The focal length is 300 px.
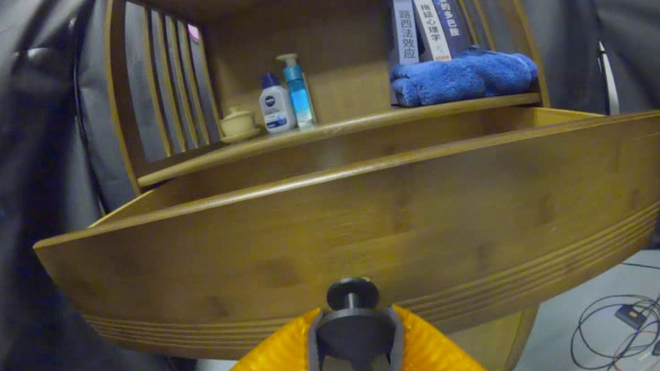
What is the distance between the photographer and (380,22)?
0.576 m

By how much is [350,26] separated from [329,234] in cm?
63.1

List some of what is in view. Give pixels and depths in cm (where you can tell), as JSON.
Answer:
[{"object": "small cream jar", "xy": [238, 124], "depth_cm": 57.7}, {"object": "small dark round knob", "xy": [352, 296]}, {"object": "countertop", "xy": [352, 127], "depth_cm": 30.8}, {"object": "folded blue towel", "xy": [464, 76], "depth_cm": 28.2}, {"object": "blue pump bottle", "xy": [297, 91], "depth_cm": 58.1}]

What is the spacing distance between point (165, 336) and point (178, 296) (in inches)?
2.34

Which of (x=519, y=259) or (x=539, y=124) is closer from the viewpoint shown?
(x=519, y=259)

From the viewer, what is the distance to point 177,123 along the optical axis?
0.480 metres

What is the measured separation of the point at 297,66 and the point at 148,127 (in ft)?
1.421

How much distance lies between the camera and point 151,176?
0.352m

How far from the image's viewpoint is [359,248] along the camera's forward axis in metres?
0.144

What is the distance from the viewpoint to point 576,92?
2.041 feet

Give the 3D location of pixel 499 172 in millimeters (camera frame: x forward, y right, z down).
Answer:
(133, 86, -9)

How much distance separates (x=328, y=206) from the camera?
5.45 inches

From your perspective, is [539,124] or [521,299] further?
[539,124]

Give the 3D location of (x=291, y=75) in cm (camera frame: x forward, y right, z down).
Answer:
(56.4, -8.3, -25.9)

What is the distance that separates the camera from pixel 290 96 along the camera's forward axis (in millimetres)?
586

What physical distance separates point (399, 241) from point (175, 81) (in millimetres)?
590

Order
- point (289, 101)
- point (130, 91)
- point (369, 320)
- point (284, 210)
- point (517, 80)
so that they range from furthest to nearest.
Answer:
point (289, 101) > point (130, 91) > point (517, 80) > point (284, 210) > point (369, 320)

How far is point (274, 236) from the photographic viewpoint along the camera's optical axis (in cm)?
14.3
